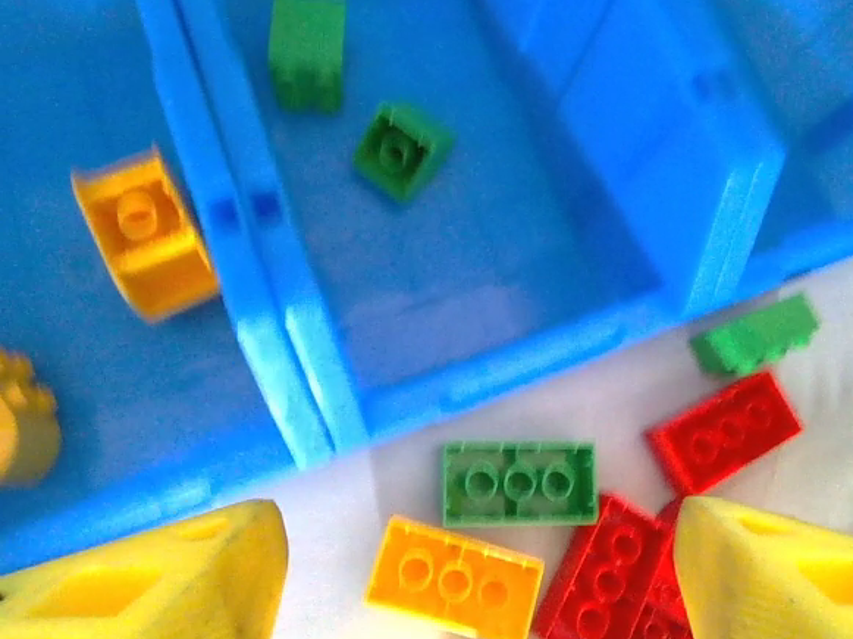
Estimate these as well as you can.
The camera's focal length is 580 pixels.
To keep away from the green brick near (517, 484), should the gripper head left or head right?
left
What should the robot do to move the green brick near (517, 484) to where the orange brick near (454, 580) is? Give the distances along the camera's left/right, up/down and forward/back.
left: 1.0 in, down: 1.3 in, back: 0.6 in
